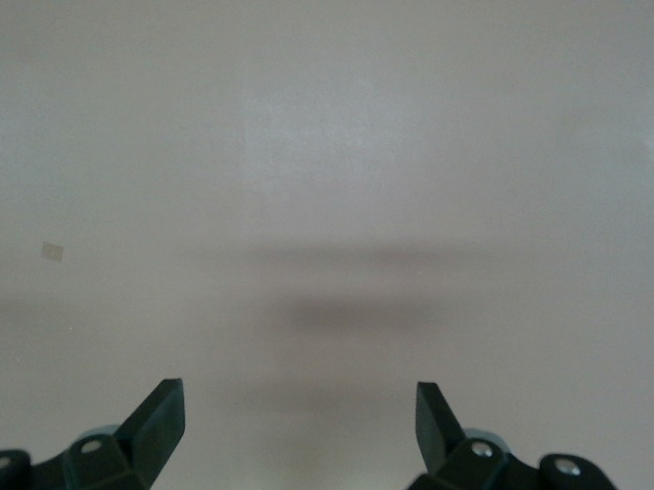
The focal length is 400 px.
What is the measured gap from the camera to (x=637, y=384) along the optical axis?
576 millimetres

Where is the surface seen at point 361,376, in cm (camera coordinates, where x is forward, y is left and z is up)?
(58.4, -4.7, -19.2)

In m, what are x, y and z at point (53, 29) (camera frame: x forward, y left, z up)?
(0.525, 0.370, 0.292)

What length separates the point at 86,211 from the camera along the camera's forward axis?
55.9 centimetres

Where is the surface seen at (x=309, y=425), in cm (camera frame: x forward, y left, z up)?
(59.7, 3.1, -27.1)

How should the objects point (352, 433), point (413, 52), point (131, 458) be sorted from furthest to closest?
1. point (352, 433)
2. point (413, 52)
3. point (131, 458)

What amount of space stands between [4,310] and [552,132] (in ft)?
2.708

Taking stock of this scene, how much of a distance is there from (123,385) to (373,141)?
51.7 cm

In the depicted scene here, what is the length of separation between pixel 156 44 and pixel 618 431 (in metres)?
0.863

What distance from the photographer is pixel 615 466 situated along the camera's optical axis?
59.3 centimetres

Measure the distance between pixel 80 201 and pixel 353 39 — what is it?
0.441 metres

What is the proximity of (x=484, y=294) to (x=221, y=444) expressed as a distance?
45.7cm

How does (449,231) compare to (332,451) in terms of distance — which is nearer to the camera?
(449,231)

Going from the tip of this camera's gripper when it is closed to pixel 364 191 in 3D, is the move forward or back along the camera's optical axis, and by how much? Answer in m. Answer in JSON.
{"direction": "forward", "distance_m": 0.384}

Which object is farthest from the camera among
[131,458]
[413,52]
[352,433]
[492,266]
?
[352,433]

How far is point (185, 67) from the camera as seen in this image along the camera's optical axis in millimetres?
530

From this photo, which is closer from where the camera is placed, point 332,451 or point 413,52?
point 413,52

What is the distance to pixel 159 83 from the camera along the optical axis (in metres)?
0.533

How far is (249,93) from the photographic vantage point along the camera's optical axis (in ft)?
1.748

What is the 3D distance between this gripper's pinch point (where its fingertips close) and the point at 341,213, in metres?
0.403

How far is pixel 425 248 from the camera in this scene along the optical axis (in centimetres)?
55.7

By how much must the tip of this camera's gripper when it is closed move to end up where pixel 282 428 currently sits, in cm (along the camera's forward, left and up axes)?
(43.5, 6.1, -21.7)

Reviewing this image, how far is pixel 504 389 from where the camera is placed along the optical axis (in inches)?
22.90

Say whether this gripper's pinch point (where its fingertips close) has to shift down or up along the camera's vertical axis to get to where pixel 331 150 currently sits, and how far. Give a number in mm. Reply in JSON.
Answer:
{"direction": "up", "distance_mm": 191}

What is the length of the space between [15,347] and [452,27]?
77.5 centimetres

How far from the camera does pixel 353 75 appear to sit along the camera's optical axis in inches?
20.75
